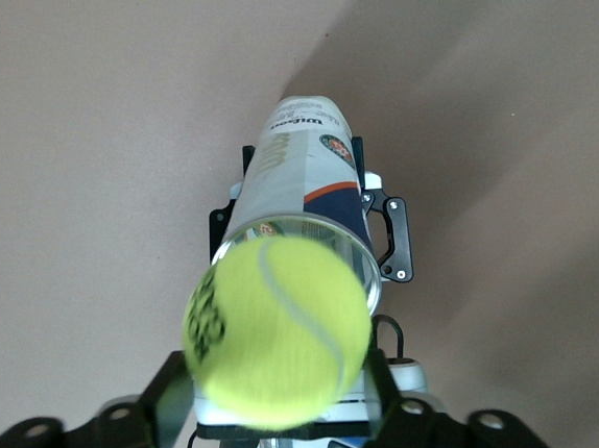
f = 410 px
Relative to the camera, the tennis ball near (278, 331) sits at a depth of 0.132 metres.
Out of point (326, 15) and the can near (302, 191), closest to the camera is the can near (302, 191).
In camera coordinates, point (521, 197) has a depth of 0.382 metres.
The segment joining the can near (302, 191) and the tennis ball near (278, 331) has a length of 0.071 metres.
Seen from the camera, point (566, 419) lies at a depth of 0.567 metres.
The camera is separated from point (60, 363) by 0.538 metres.
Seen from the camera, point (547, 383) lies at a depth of 0.539 metres.
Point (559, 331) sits 0.482 metres from the camera.
